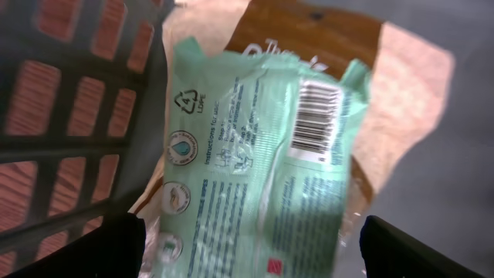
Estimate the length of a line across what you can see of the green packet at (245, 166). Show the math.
Physical span ≈ 6.8 cm
Edge pixels: (167, 157), (347, 179)
Span in the image = √((347 − 167)² + (179 − 157)²) = 181 px
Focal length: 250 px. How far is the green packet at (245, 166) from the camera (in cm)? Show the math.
Depth = focal length × physical span / span in the image = 250 × 6.8 / 181 = 9.4 cm
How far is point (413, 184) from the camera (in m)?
0.14
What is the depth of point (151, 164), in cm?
14.8
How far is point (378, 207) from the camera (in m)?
0.14
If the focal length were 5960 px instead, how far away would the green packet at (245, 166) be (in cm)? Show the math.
Depth = focal length × physical span / span in the image = 5960 × 6.8 / 181 = 223.9 cm
